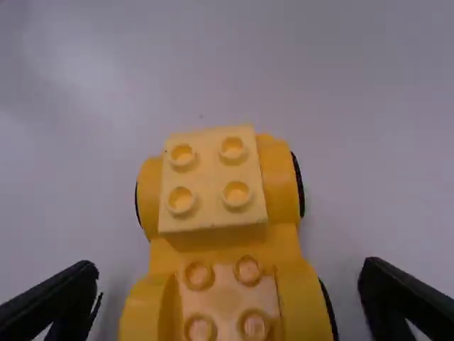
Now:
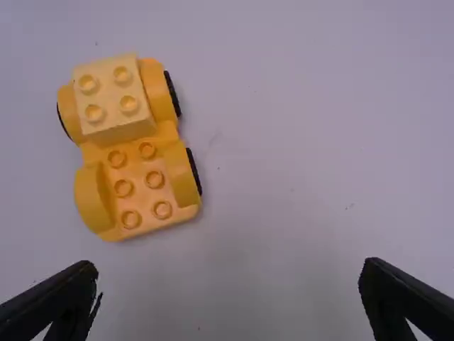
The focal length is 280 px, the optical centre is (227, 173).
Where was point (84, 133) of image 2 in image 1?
[160, 228]
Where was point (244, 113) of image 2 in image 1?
[400, 226]
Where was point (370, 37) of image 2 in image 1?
out of view
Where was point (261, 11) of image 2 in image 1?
[418, 89]
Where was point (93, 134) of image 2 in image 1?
[174, 233]
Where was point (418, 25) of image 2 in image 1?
out of view
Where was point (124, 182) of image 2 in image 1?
[202, 319]
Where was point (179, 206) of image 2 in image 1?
out of view
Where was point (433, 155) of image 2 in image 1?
out of view
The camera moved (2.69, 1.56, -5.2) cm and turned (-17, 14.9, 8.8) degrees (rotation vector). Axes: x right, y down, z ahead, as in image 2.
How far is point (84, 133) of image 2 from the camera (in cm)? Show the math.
Same point in image 1: (160, 228)
Lens distortion: small
Corrected for the turn = (160, 228) rotated by (17, -14.9, -8.8) degrees = (82, 162)
Disparity in y = 162 - 133 = 29 px
Pixels from centre = 162 - 173 = -11 px
Depth = (focal length × move down - pixels from centre × move ahead) / disparity = (280 × 1.56 - (-11) × (-5.2)) / 29 = (436.8 - 57.2) / 29 = 379.6 / 29 = 13.1 cm
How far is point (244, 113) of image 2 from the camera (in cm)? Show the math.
Same point in image 1: (400, 226)
Lens distortion: small
Corrected for the turn = (400, 226) rotated by (17, -14.9, -8.8) degrees = (311, 122)
Disparity in x = 311 - 244 = 67 px
Pixels from centre = 311 - 227 = 84 px
Depth = (focal length × move right - pixels from centre × move ahead) / disparity = (280 × 2.69 - 84 × (-5.2)) / 67 = (753.2 - (-436.8)) / 67 = 1190 / 67 = 17.8 cm
